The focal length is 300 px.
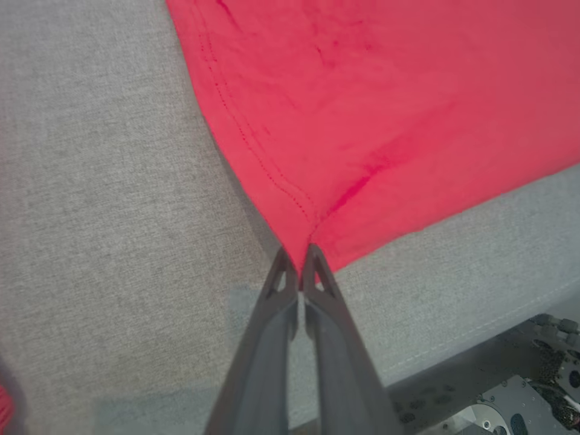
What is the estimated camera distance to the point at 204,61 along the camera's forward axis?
16.2 centimetres

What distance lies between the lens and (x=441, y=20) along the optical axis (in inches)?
7.45

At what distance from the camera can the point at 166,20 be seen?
0.173 metres

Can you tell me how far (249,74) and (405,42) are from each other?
0.102 meters

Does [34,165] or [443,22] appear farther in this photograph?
[443,22]

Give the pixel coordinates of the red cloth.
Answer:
(305, 237)

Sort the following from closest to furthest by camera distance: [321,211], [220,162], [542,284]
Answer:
[321,211]
[220,162]
[542,284]

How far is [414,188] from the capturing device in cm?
15.3

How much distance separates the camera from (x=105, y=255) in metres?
0.147

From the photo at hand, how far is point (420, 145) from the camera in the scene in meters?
0.163

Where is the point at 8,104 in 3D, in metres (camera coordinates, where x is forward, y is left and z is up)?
(0.151, 0.142, 0.057)

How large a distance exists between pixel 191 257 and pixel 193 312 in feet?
0.091

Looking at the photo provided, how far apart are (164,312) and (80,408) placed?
0.192ft

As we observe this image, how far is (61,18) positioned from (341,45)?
0.514 feet

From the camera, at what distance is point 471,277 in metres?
0.178

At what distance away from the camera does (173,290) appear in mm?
150

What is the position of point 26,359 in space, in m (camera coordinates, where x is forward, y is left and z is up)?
(0.135, 0.123, -0.066)

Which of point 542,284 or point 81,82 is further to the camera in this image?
point 542,284
